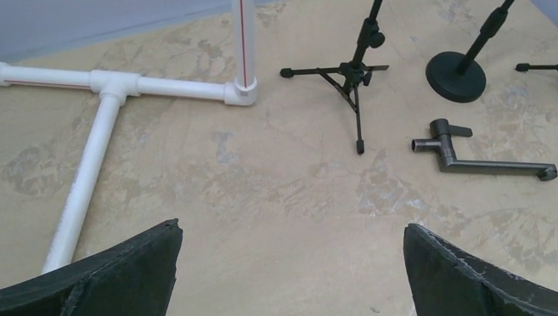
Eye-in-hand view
Question: Could you work out the distance between the surface at (55, 143) and the surface at (381, 256)? I need it in metres.
Answer: 0.479

Question: Depth-wise, the surface at (380, 19) or the surface at (381, 256): which comes first?
Answer: surface at (381, 256)

Question: how far apart the surface at (380, 19) and the surface at (532, 218)
I need it in metres.
Answer: 0.451

Question: At what distance from the camera does the surface at (76, 29) appear? I need it in metres.
Answer: 0.634

Question: distance between the surface at (251, 109) and the surface at (46, 166)? I need it in metres.
Answer: 0.293

Question: depth of the surface at (55, 143)
I need it in metres.
Answer: 0.538

Question: Tell me the distance between the camera and the surface at (251, 109). I need it in metres.
Answer: 0.584

Question: Depth of the surface at (532, 218) from the viewer? I need it in metres.
Answer: 0.519

